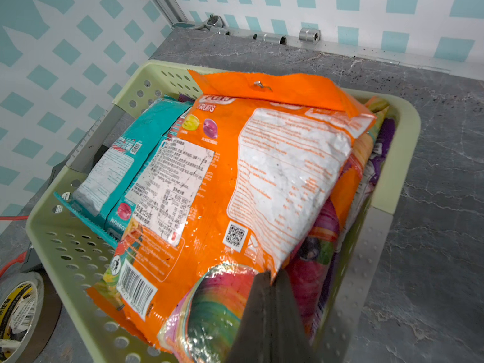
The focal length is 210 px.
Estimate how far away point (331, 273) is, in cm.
10.6
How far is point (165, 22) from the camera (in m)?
0.491
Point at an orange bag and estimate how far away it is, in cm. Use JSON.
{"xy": [252, 161], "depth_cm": 11.3}
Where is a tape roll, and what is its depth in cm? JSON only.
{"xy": [26, 317], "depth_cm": 25.3}
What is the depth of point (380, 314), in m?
0.155
